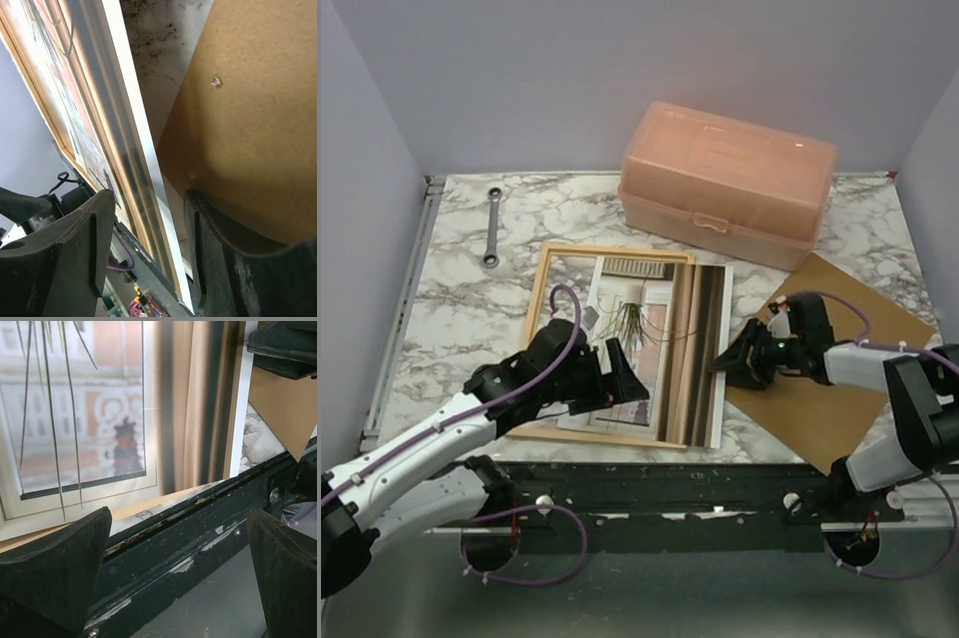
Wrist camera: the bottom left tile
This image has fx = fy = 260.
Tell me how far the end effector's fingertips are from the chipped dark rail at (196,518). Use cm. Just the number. 19.5
